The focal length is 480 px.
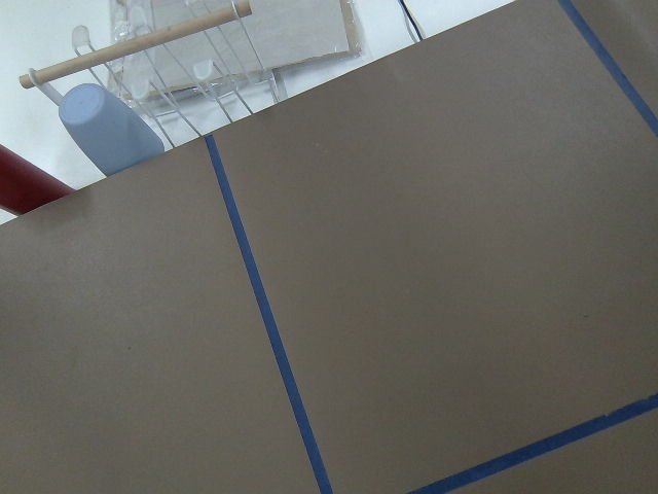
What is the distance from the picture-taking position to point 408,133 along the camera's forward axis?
482 millimetres

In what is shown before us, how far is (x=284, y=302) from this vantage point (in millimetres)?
453

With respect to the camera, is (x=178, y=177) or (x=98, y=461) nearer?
(x=98, y=461)

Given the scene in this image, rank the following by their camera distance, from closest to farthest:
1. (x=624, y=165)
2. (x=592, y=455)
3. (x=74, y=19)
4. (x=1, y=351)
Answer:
(x=592, y=455) → (x=624, y=165) → (x=1, y=351) → (x=74, y=19)

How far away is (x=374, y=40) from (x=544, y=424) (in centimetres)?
50.4

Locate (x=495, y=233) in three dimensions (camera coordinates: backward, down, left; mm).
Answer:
(-439, -15, -152)

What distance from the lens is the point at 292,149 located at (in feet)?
1.635

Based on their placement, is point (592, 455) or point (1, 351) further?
point (1, 351)

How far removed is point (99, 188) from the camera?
20.56 inches

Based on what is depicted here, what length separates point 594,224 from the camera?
0.426 m

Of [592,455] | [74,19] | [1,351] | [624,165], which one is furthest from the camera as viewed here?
[74,19]

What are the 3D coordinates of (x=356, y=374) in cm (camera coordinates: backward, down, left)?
(-42.4, 11.0, -2.4)

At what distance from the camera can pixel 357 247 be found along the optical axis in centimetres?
45.7

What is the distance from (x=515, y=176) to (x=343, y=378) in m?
0.246

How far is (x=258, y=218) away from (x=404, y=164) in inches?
6.12

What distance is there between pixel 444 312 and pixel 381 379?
81 mm

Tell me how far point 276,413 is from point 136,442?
134mm

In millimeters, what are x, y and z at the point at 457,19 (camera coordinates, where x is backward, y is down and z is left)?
(-626, -303, -167)

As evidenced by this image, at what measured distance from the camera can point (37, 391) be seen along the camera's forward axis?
0.467m

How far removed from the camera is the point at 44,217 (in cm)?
52.3

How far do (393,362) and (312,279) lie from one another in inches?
4.22

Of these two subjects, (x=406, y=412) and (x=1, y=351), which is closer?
(x=406, y=412)

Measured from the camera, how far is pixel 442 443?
1.301 feet
